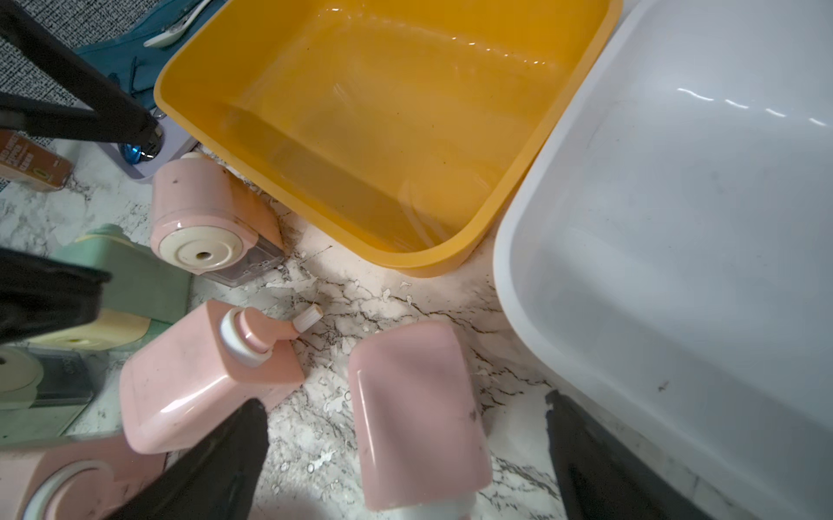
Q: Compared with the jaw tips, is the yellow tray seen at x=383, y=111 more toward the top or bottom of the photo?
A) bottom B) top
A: B
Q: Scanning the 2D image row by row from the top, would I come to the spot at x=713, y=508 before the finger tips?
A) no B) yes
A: A
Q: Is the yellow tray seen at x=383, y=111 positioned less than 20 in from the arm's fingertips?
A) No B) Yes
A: B
